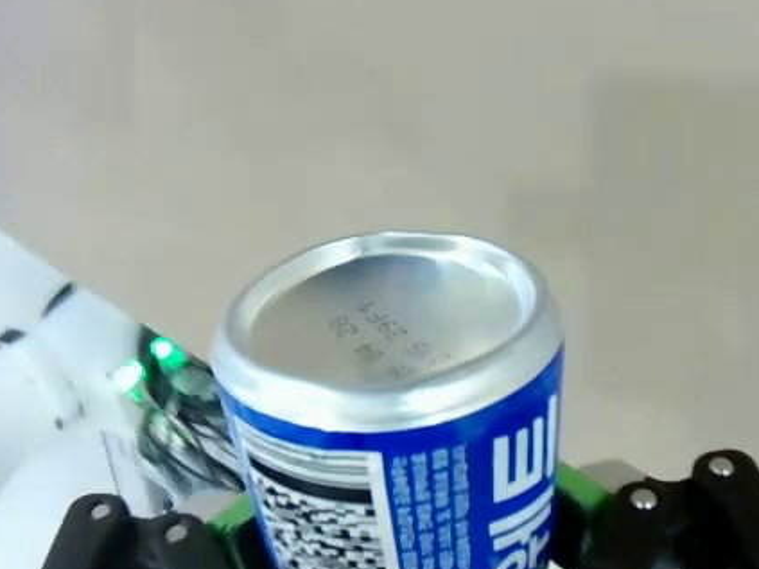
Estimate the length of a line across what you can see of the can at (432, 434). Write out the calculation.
True size ≈ 5.0 cm
Edges: (230, 425), (556, 440)
Size in the image = √((556 - 230)² + (440 - 425)²) = 326 px
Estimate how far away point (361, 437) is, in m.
0.082
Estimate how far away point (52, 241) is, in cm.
45.8
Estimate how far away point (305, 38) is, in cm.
28.0
